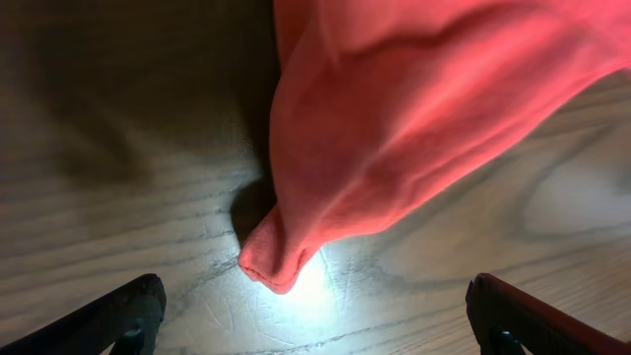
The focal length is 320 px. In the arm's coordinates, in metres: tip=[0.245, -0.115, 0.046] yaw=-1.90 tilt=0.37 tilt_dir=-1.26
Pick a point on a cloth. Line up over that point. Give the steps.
Cloth: at (424, 80)
Going straight down, the gripper lands at: (286, 237)
Offset right in the image ≈ 0.059 m
Offset up in the image ≈ 0.065 m
Image right, in the arm's axes = (cos(yaw), sin(yaw)) = (cos(-1.90), sin(-1.90)) = (-0.323, -0.946)
Image up, in the arm's axes = (-sin(yaw), cos(yaw)) = (0.946, -0.323)
Move = offset right × image right + offset up × image up = 0.059 × (-0.323, -0.946) + 0.065 × (0.946, -0.323) = (0.042, -0.077) m
New position = tip + move = (0.245, -0.115) + (0.042, -0.077) = (0.287, -0.192) m
Distance to move = √(0.042² + (-0.077)²) = 0.088 m
Lined up already (within 0.02 m)? 0.088 ≥ 0.02, so no
